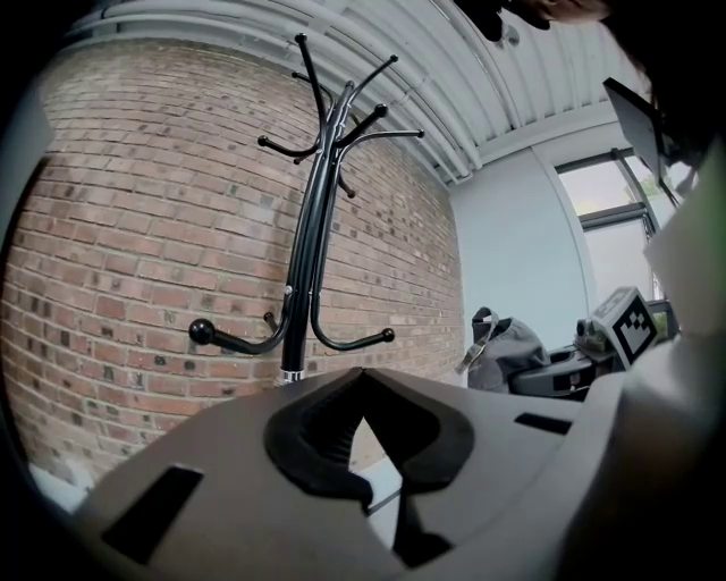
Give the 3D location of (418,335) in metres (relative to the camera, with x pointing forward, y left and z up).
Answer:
(0.941, -0.314, -0.267)

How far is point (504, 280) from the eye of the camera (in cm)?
124.5

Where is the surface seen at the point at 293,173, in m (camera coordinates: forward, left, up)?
(0.558, 0.270, 0.447)

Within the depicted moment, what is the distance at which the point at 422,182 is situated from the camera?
1308 mm

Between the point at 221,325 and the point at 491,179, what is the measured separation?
2.397 metres

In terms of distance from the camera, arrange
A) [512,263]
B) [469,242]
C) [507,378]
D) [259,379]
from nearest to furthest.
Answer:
[507,378] → [259,379] → [512,263] → [469,242]

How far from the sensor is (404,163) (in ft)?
3.785

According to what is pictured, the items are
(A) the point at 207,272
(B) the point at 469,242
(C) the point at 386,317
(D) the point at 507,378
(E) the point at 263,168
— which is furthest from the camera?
(B) the point at 469,242

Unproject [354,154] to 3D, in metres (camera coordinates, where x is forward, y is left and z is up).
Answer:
(0.798, 0.049, 0.738)

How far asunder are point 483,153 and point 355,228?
194.7cm

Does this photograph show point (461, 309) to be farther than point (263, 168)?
Yes

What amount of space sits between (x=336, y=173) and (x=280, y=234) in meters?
0.335

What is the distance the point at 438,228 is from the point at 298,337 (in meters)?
1.453

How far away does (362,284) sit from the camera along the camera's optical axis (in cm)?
71.7

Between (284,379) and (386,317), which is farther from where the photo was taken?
(386,317)

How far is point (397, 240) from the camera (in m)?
0.925

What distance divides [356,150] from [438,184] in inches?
46.44

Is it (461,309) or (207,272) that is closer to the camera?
(207,272)

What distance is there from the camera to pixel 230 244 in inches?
16.25

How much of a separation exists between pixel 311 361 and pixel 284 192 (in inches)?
23.53

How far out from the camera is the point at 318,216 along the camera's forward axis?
0.242 metres

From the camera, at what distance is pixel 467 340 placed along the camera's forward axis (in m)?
1.398

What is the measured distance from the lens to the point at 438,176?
5.387 feet
